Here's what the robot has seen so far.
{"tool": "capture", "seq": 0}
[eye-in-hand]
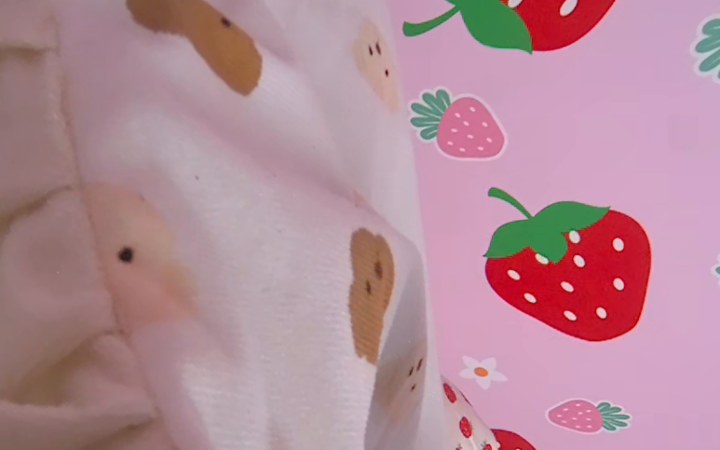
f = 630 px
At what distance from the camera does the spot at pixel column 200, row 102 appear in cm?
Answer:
13.2 cm
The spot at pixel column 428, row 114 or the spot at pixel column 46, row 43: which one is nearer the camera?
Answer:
the spot at pixel column 46, row 43
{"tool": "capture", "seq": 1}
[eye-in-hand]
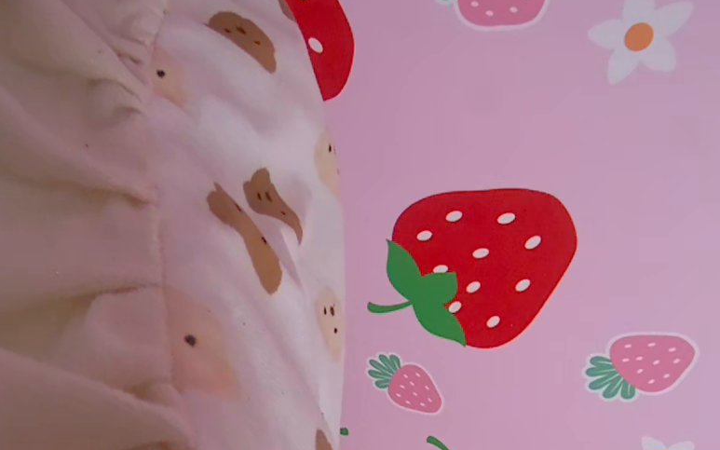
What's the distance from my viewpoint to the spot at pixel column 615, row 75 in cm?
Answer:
55.3 cm
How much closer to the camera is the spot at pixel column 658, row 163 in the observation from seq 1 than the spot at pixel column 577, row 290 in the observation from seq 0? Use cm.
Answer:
16.6 cm
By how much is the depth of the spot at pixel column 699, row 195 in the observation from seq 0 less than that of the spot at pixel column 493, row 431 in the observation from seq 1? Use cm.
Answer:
10.2 cm
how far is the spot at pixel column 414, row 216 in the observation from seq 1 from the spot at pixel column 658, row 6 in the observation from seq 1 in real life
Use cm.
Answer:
25.0 cm
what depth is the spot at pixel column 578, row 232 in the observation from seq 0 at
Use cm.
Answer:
68.7 cm
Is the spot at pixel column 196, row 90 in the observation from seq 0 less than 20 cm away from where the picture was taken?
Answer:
yes
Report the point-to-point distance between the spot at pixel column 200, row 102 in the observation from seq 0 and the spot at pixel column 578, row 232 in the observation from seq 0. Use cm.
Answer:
61.0 cm
